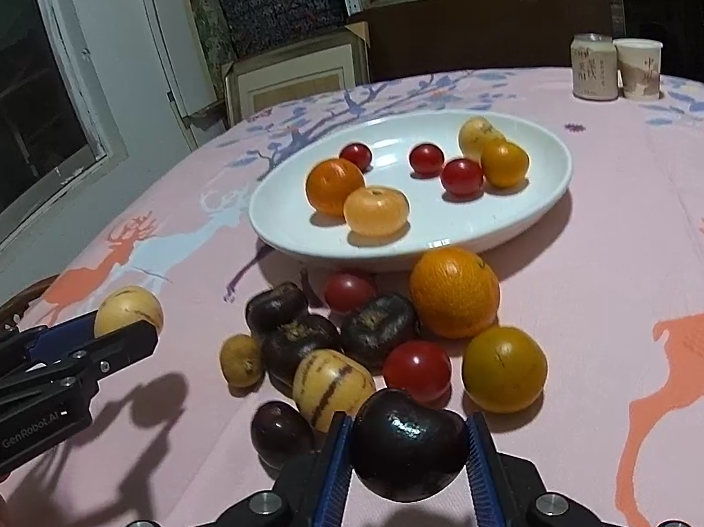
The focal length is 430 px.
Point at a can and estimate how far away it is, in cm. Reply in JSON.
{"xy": [593, 50], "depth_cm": 44.0}
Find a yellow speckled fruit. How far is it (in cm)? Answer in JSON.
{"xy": [129, 305], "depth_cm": 18.7}
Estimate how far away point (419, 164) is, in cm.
34.7
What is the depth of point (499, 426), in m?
0.18
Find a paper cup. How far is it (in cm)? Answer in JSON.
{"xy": [640, 56], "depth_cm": 42.7}
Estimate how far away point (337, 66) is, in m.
1.31
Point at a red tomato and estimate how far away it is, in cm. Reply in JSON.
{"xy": [416, 368], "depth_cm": 18.6}
